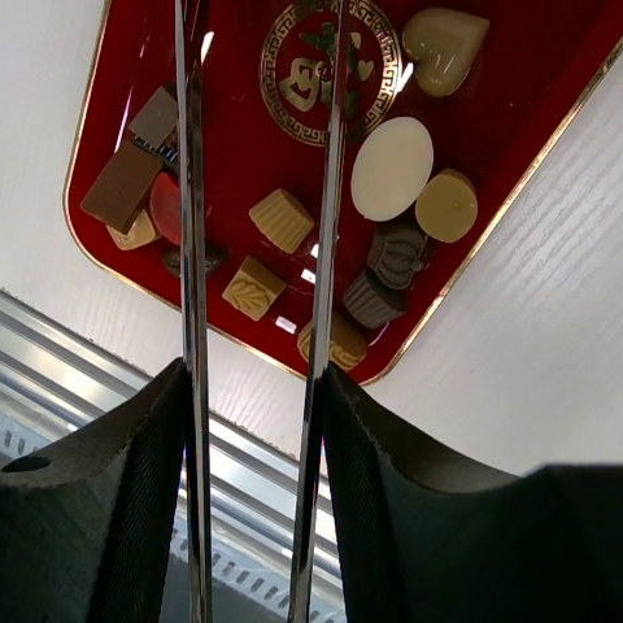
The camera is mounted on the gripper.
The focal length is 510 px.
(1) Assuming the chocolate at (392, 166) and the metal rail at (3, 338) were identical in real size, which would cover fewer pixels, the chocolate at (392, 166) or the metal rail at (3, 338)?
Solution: The metal rail
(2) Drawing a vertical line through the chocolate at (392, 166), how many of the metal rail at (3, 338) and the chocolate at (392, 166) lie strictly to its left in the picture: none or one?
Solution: One
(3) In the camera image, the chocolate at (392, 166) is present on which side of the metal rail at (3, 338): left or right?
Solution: Right
